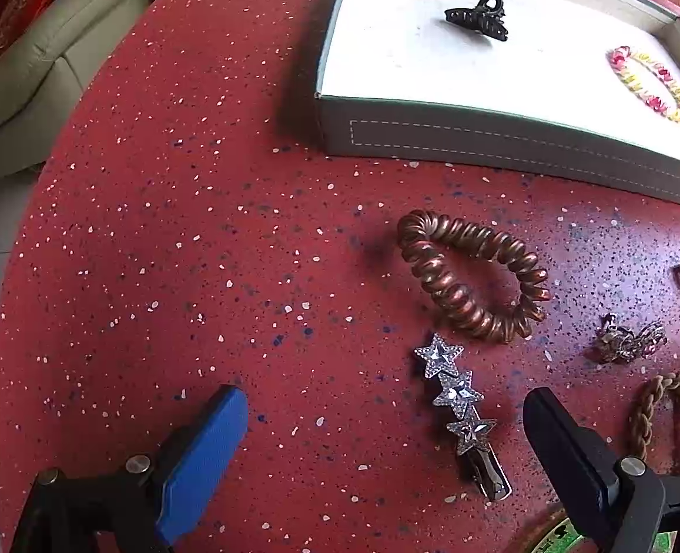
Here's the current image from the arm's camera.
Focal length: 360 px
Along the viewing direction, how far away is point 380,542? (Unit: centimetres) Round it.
10 cm.

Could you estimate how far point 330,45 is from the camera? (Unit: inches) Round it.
5 in.

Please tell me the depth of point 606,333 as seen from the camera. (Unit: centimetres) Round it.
11 cm.

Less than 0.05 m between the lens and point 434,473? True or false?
False.

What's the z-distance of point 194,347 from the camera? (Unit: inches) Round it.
5 in.

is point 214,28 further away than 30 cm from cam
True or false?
False.

